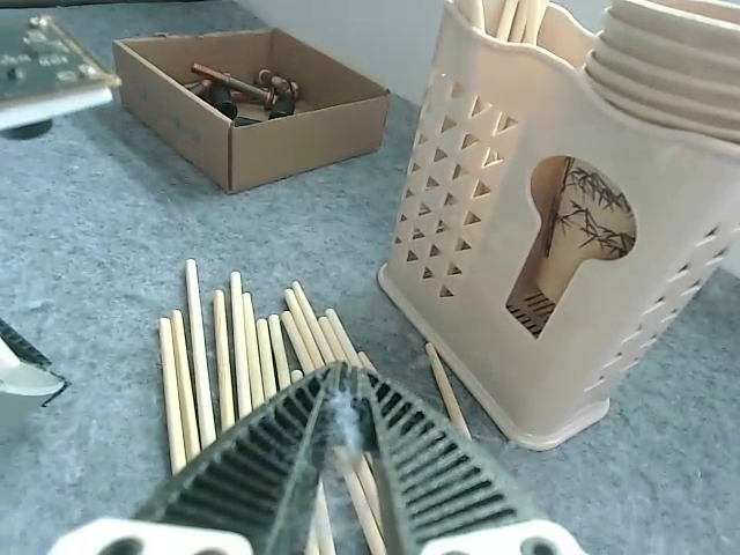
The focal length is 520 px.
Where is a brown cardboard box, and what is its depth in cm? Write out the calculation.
Position in the image: (338, 124)
Edges: (138, 117), (387, 103)
Span in the image = √((387 − 138)² + (117 − 103)²) = 249 px
Real span ≈ 19.1 cm
Depth = focal length × real span ÷ span in the image = 520 × 19.1 ÷ 249 = 39.9 cm
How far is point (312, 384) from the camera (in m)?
0.12
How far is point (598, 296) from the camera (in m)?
0.19
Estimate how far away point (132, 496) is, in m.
0.20
